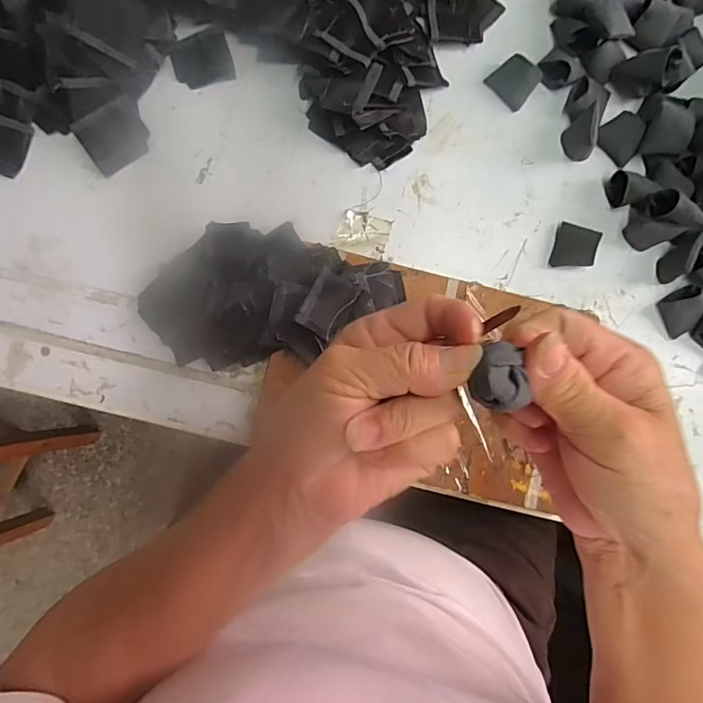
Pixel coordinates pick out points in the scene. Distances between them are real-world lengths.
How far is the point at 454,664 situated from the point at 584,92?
1.570ft

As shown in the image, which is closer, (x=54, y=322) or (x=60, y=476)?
(x=54, y=322)

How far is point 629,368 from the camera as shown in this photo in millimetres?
191

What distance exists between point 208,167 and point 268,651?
1.251ft

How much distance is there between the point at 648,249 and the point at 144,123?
0.48m

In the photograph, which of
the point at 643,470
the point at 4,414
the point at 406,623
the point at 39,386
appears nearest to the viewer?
the point at 643,470

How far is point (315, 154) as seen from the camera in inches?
17.26

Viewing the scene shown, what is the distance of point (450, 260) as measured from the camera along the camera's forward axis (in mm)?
436

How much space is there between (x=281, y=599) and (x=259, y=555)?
0.13 m

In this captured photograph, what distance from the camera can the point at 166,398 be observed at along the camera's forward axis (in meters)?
0.41

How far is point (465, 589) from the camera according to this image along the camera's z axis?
0.38 metres

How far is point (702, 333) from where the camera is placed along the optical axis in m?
0.43

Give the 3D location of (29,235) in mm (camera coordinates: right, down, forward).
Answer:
(-282, -102, 418)

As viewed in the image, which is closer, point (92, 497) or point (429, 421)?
point (429, 421)

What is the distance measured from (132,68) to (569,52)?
39.9cm

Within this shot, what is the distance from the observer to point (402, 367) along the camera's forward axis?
176mm

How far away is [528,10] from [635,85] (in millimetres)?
130

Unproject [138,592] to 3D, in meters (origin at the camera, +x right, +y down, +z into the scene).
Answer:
(-0.099, 0.112, 0.222)

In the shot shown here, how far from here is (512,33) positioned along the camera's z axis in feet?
1.52

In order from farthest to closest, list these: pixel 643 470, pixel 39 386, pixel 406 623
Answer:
pixel 39 386 → pixel 406 623 → pixel 643 470

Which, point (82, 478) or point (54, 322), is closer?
point (54, 322)

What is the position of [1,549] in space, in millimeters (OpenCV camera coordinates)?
(-822, 466, 1123)

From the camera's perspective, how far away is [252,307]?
39.1 cm
